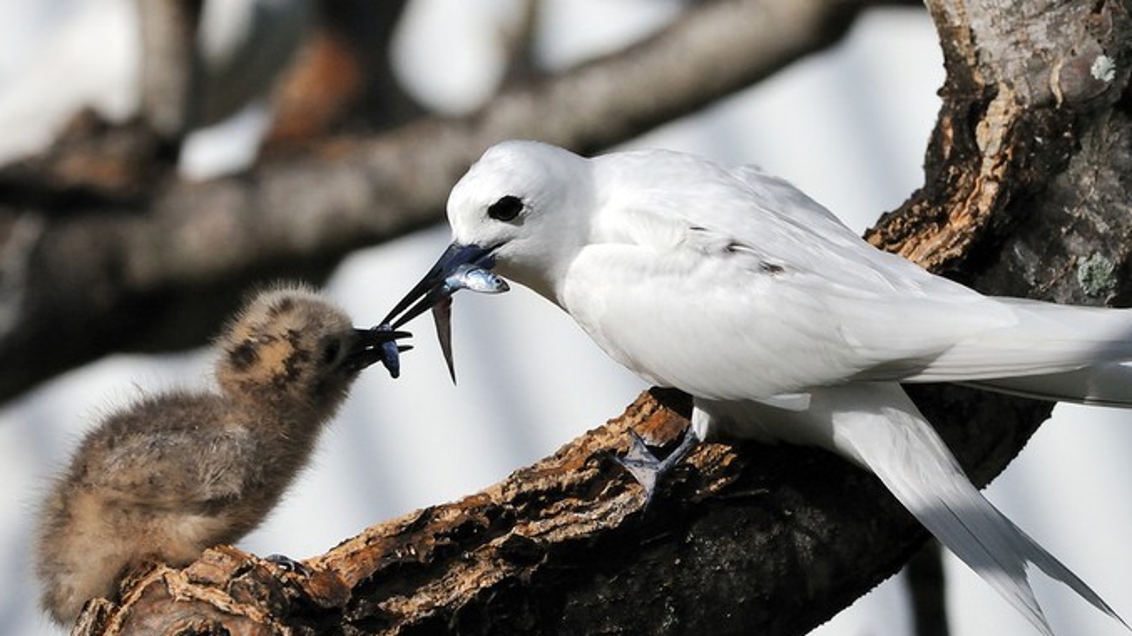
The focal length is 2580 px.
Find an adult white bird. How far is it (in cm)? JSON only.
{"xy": [815, 322], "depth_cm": 77.2}
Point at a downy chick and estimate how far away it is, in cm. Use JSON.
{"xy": [203, 451], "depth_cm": 84.0}
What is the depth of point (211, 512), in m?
0.830
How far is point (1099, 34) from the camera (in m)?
0.792
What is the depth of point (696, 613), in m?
0.715
